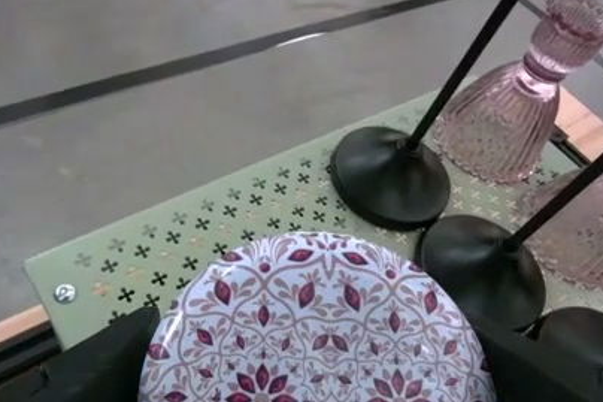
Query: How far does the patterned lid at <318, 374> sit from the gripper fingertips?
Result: 1.2 inches.
